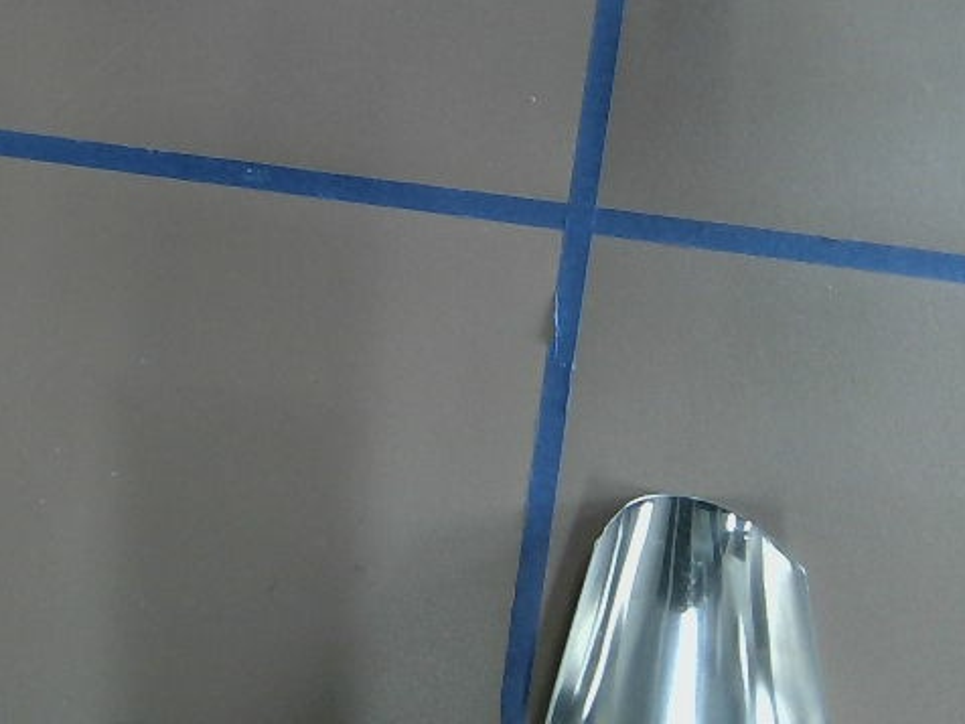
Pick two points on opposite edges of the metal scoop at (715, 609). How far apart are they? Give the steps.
Actual size ≈ 8.2 cm
Opposite edges: (574, 609), (811, 609)
Size in the image = 811 − 574 = 237 px
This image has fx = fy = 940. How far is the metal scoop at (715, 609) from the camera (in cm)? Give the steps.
Distance from the camera = focal length × actual size / size in the image = 940 × 8.2 / 237 = 32.5 cm
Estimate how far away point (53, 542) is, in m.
0.35
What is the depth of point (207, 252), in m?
0.35
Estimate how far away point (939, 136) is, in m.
0.33
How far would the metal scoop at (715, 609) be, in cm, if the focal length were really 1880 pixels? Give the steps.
Distance from the camera = focal length × actual size / size in the image = 1880 × 8.2 / 237 = 65.0 cm
